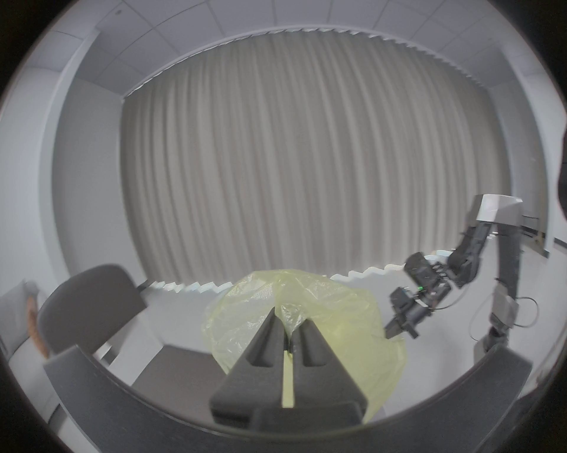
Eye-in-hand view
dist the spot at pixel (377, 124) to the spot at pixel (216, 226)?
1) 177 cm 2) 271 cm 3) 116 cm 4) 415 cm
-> 1
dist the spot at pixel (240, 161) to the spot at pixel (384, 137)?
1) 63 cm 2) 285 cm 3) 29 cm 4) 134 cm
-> 4
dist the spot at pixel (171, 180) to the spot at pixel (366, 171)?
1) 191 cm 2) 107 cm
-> 1
